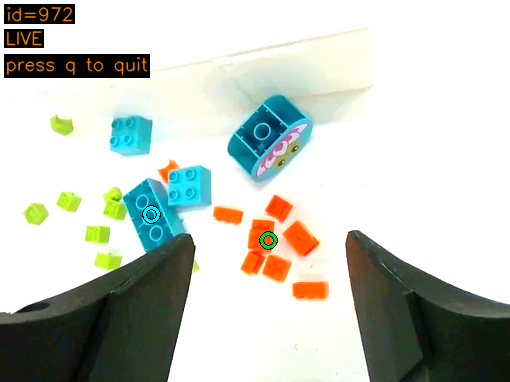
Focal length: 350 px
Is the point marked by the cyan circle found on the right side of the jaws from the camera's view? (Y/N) N
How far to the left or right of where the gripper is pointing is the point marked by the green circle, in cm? Around 0.4 cm to the left.
